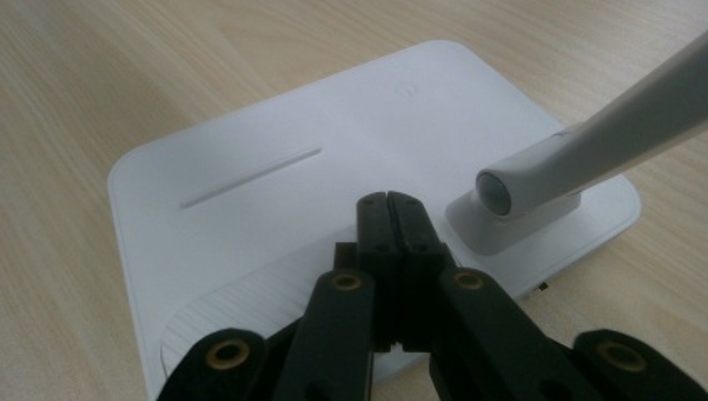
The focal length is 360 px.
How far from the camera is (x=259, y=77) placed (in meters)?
0.187

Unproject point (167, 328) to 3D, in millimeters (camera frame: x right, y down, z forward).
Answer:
(-55, 38, 108)

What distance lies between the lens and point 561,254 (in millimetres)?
119

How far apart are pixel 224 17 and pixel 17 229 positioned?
151 millimetres

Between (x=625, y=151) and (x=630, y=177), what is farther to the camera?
(x=630, y=177)

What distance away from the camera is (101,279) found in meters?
0.131

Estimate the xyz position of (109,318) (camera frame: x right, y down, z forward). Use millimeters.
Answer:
(-84, 40, 123)

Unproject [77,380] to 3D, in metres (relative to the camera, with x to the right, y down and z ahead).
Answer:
(-0.087, 0.057, 0.114)

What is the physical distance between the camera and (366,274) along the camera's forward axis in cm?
7.3

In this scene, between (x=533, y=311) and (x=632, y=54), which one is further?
(x=632, y=54)

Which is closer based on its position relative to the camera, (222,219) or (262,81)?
(222,219)

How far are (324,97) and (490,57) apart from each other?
98 millimetres

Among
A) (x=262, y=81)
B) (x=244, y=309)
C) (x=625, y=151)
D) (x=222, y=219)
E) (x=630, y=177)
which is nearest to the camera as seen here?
(x=625, y=151)

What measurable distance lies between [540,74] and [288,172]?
143 mm

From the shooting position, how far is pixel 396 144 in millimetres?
146

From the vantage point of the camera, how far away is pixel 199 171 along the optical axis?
141 mm

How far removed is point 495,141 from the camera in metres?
0.146

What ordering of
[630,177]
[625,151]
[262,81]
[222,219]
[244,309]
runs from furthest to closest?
[262,81] → [630,177] → [222,219] → [244,309] → [625,151]

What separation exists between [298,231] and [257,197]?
0.021 meters

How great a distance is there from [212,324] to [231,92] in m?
0.119

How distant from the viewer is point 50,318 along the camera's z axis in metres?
0.124

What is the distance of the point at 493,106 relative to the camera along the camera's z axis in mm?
156

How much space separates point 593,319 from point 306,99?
0.456ft
